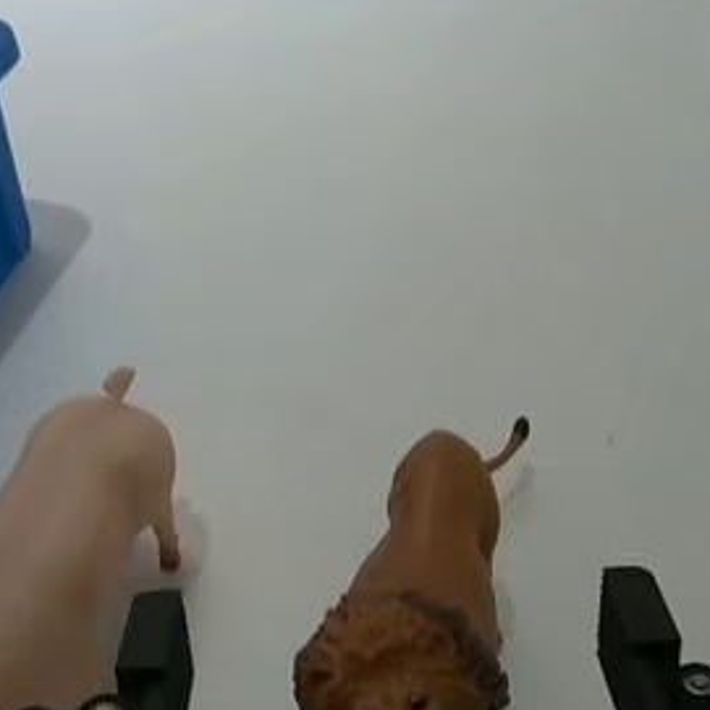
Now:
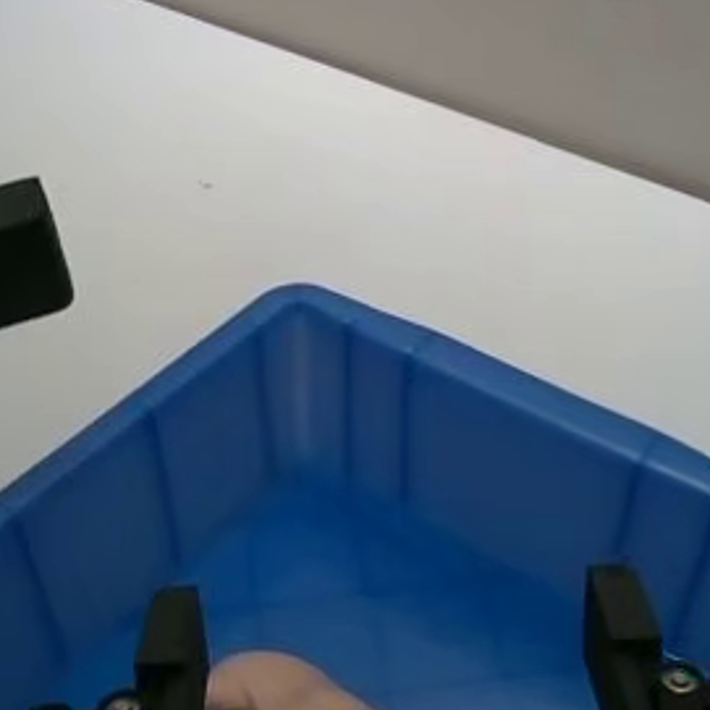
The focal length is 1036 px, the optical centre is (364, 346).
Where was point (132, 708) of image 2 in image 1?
on the gripper
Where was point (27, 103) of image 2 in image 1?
out of view
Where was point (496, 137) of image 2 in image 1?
out of view
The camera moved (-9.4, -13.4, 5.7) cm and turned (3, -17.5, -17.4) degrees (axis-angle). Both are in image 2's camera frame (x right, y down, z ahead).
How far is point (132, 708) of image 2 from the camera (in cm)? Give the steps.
Match in image 1: it moves with the camera, so can't triangulate
Estimated depth ~ 15.0 cm
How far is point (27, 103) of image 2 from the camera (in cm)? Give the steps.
Match in image 1: out of view, so can't triangulate
Estimated depth ~ 56.0 cm
